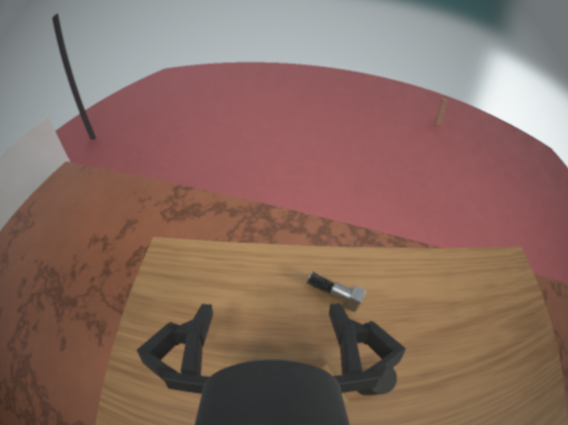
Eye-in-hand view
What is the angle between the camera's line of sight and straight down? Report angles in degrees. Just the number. 44
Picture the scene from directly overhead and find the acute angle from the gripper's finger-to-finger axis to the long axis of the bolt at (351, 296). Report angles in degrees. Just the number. 32
